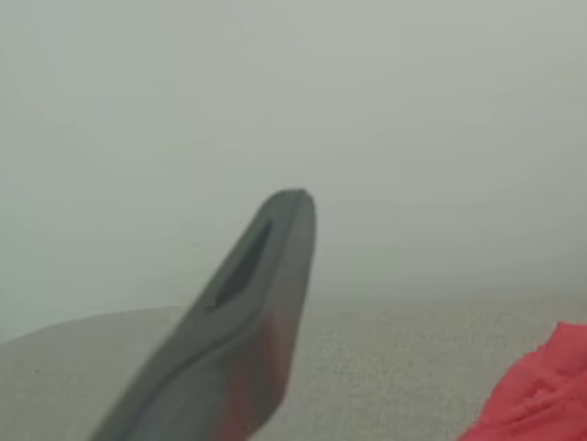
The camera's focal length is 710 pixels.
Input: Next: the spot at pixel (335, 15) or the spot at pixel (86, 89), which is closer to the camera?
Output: Should be the spot at pixel (335, 15).
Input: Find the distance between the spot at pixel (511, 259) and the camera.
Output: About 24.8 inches.
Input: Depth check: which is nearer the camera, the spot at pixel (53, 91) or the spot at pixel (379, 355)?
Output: The spot at pixel (379, 355) is closer.
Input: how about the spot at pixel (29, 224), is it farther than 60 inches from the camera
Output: no
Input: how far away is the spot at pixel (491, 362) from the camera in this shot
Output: Around 14.7 inches.
